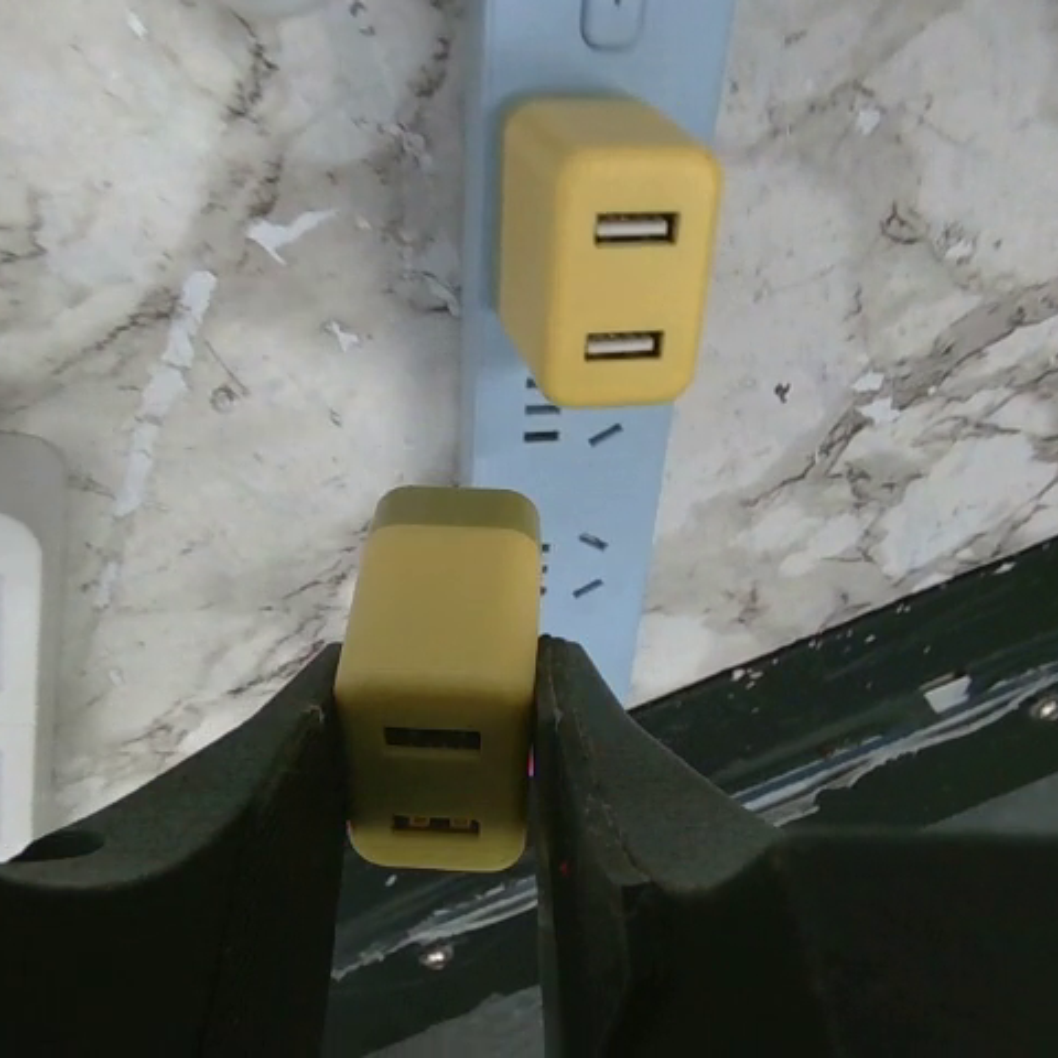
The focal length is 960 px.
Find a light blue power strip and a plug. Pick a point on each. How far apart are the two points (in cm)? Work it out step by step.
Light blue power strip: at (642, 49), depth ~ 16.5 cm
Plug: at (609, 175), depth ~ 13.2 cm
Difference across the image ~ 3.6 cm
Depth difference = 16.5 - 13.2 = 3.3 cm
Distance = sqrt(difference across the image**2 + depth difference**2) = sqrt(3.6**2 + 3.3**2) = 4.9 cm
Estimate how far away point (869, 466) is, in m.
0.269
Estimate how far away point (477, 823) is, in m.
0.130
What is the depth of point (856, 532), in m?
0.282
